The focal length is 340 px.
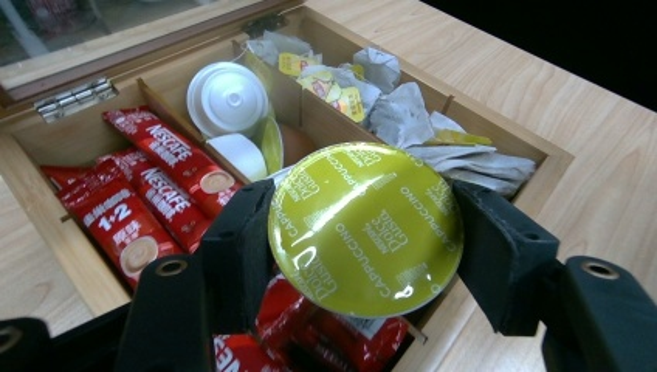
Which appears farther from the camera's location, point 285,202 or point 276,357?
point 276,357

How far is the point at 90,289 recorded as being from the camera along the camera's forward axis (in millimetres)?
127

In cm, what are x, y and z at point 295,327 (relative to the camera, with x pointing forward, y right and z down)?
(12.3, -1.2, 5.2)

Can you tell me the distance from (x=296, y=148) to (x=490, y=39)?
350mm

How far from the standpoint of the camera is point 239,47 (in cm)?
23.3

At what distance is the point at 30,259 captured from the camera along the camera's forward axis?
204 millimetres

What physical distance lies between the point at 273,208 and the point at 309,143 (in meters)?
0.147

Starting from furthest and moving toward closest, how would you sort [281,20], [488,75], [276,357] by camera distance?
[488,75] → [281,20] → [276,357]

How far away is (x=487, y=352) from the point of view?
19.7 centimetres

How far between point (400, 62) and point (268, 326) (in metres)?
0.196

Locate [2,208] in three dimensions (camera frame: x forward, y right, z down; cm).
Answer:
(22.3, -21.7, 1.5)

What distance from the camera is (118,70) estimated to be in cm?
19.4

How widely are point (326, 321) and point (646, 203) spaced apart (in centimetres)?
30.8

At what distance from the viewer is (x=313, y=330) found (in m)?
0.133

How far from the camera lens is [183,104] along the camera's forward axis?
22.4 cm

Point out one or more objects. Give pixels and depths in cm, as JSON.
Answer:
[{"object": "yellow-green cappuccino capsule", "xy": [363, 228], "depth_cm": 7.8}]

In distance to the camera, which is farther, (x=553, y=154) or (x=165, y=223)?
(x=553, y=154)

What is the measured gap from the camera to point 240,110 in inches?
8.14
